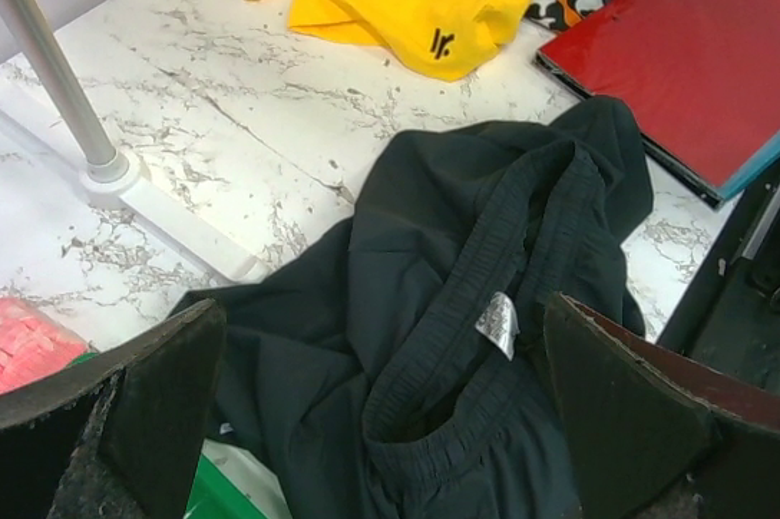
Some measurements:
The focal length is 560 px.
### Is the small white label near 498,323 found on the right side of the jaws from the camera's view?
Yes

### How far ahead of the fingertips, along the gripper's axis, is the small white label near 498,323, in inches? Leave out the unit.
5.8

